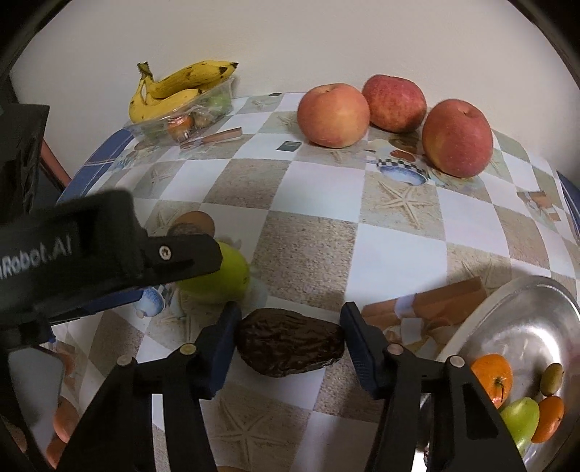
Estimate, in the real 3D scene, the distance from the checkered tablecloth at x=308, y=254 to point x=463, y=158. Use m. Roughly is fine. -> My estimate is 0.16 m.
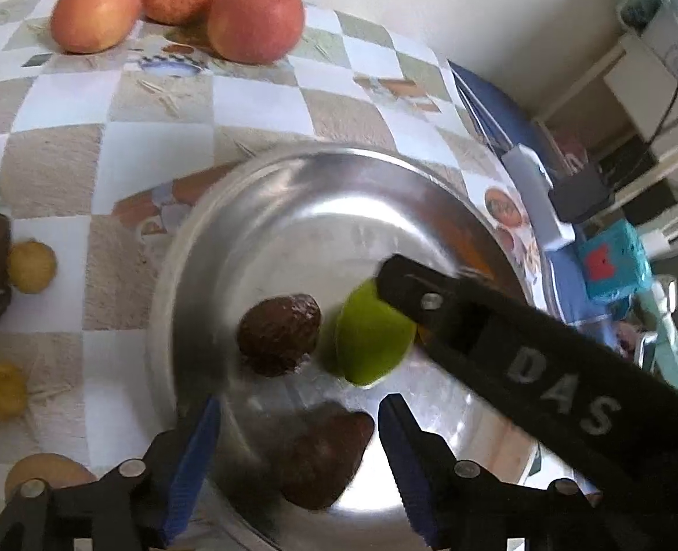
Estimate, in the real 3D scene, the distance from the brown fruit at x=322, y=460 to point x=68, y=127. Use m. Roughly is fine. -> My estimate is 0.22 m.
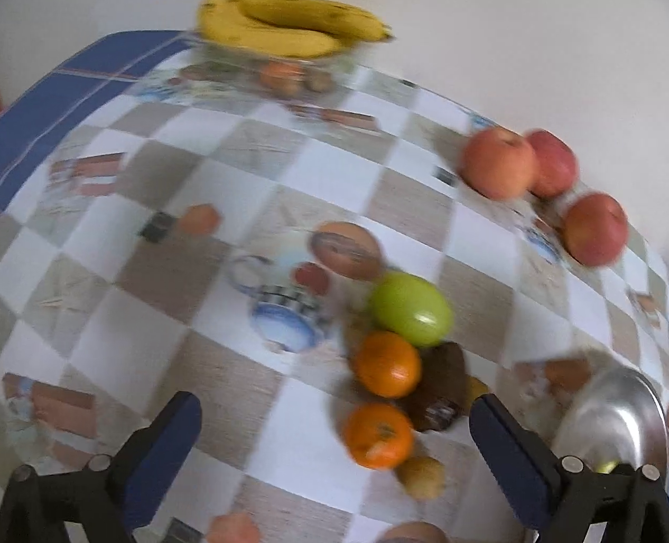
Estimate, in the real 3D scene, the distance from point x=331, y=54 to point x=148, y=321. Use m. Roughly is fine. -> My estimate is 0.27 m.
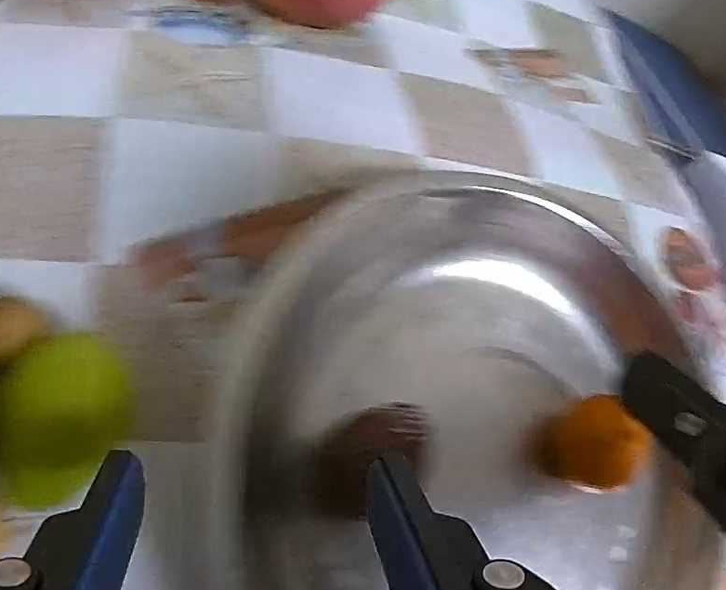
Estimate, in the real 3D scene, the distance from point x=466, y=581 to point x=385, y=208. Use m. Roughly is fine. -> My estimate is 0.13 m.
